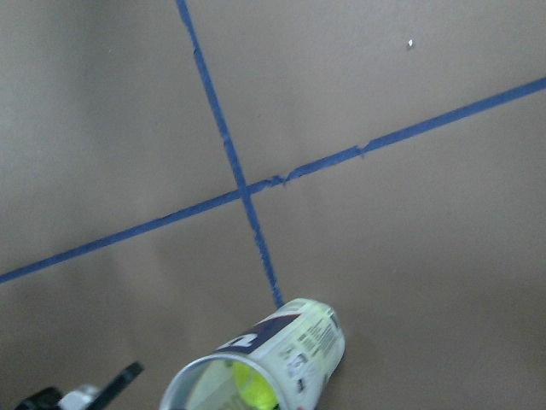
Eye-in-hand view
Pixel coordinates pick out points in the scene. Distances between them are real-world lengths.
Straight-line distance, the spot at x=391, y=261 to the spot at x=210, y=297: 19.5 centimeters.
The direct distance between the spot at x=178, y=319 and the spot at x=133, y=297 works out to 6.0 centimeters.
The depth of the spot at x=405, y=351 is 38.7 centimeters.
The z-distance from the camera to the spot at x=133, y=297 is 45.1 centimeters.
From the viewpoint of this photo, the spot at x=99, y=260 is 45.9 centimeters away.
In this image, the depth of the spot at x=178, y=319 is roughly 43.9 centimeters.
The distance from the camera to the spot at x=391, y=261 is 38.7 centimeters.
